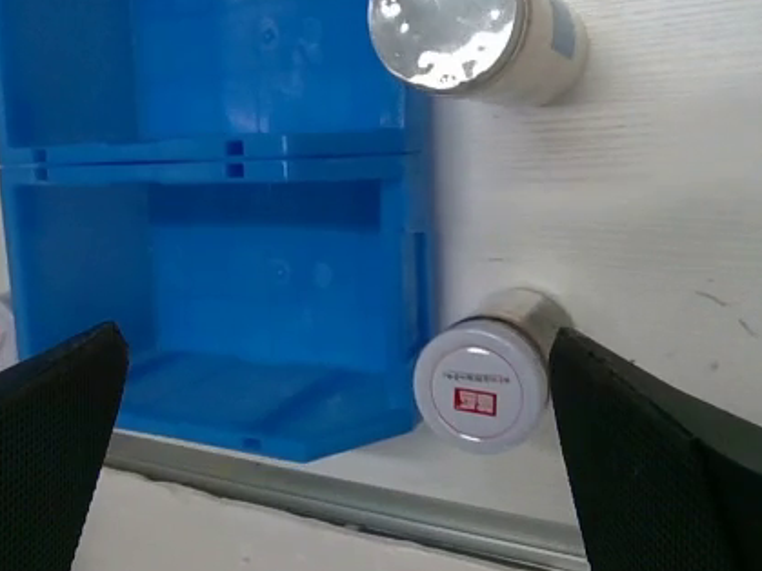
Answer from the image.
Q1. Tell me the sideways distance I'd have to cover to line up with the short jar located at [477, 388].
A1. right by 5.7 centimeters

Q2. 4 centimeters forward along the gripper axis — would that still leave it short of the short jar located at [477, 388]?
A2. yes

